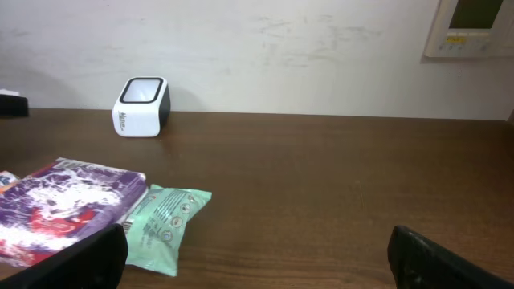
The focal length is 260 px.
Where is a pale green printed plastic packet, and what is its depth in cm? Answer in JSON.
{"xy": [154, 225], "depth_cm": 26.3}
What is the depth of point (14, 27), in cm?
55.8
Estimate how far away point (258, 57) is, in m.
0.561
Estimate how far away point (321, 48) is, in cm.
54.4
